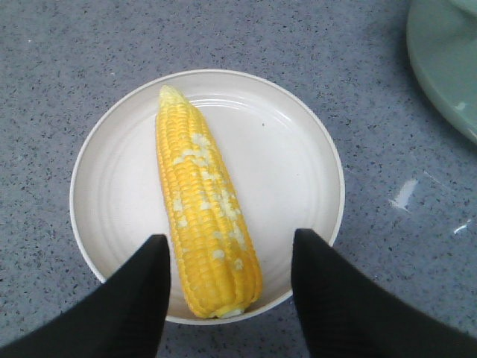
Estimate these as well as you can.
Q: On the screen, which way vertically is the white plate at 277,148 from the pale corn cob at 216,257? Up or down?
A: up
B: down
A: A
Q: Is the width of the pale corn cob at 216,257 too great for fingers that open to 100 millimetres?
A: Yes
B: No
A: B
